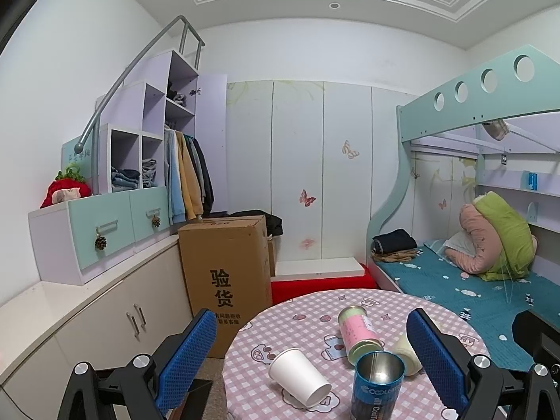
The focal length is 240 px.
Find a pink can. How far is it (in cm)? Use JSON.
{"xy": [360, 340], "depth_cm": 39.5}
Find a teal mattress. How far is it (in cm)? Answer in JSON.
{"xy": [488, 305], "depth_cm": 100.3}
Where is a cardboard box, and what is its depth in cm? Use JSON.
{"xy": [224, 253], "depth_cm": 115.2}
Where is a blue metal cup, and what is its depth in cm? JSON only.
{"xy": [380, 372], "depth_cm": 26.6}
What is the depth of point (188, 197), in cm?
124.0
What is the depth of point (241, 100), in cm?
159.8
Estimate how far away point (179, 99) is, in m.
1.279
